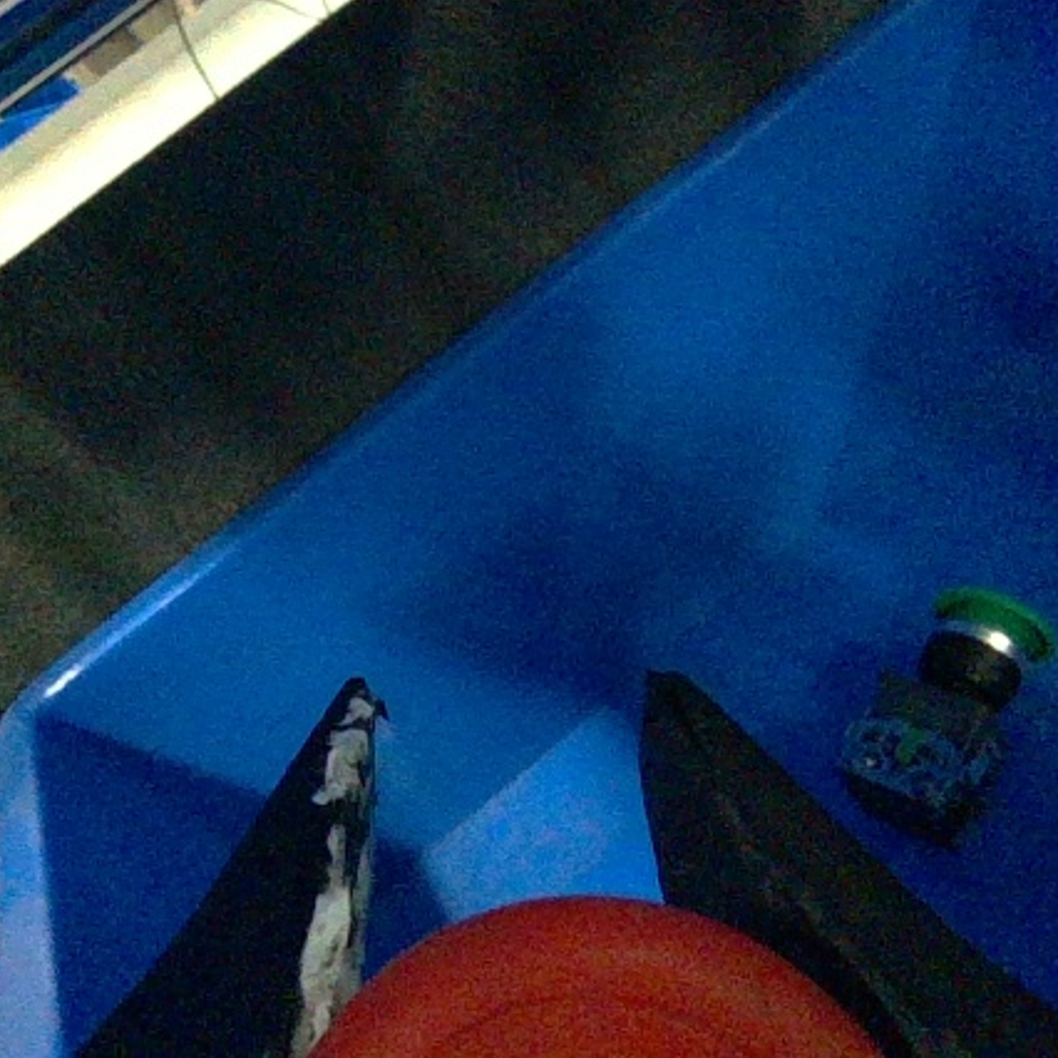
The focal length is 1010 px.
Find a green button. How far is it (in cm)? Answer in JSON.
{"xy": [952, 699], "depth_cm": 31.0}
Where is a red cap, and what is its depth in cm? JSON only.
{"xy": [604, 992], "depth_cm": 6.3}
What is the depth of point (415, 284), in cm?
35.1
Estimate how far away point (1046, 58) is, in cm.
36.7
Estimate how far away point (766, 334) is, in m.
0.389
